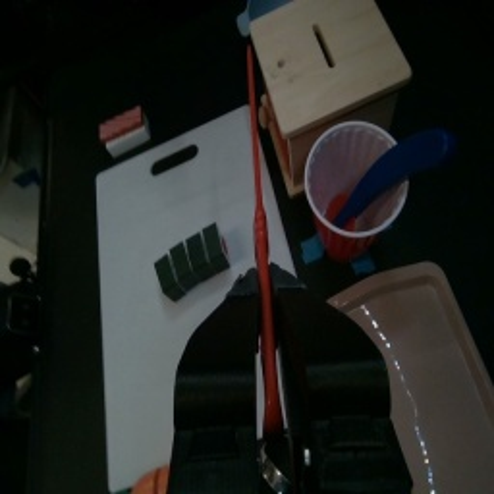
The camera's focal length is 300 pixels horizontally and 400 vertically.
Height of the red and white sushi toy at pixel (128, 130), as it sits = 0.03 metres
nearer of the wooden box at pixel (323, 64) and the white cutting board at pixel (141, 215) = the wooden box
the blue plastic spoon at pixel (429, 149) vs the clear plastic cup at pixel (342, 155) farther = the clear plastic cup
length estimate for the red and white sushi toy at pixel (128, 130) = 0.08 metres
